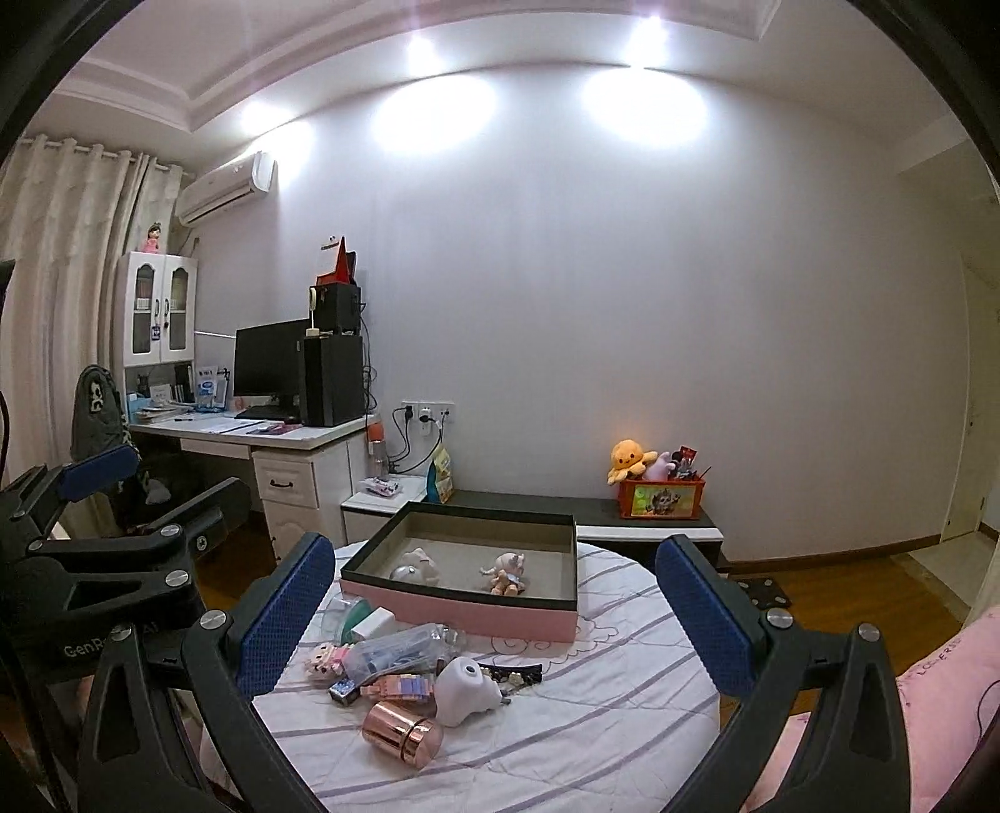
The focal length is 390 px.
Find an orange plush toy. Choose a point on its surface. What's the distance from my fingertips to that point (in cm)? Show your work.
Where the fingertips would meet: pixel (495, 534), depth ≈ 12.9 cm
Orange plush toy: pixel (630, 458), depth ≈ 136.5 cm
Ahead = object depth − fingertip depth = 136.5 − 12.9 = 123.6 cm
Right of the fingertips ≈ 51.1 cm
Down from the fingertips ≈ 7.7 cm
Distance = √(ahead² + right² + down²) = √(123.6² + 51.1² + 7.7²) = 134.0 cm
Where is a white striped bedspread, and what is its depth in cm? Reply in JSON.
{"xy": [619, 721], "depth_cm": 24.8}
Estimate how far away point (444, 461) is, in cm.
156.1
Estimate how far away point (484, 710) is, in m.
0.265
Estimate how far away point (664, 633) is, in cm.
35.8
